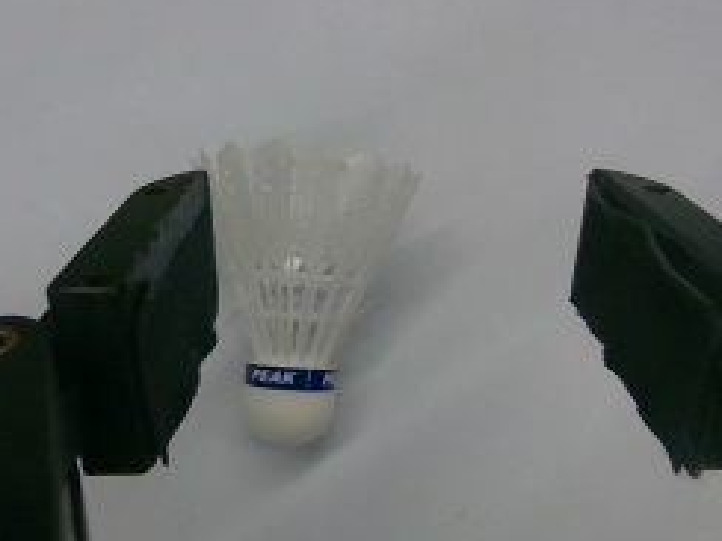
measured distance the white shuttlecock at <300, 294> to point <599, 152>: 0.131m.
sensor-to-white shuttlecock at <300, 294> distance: 0.169m.
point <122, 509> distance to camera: 0.179m.
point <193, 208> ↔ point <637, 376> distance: 0.068m.
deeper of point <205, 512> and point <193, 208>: Point <205, 512>.
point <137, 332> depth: 0.074m.
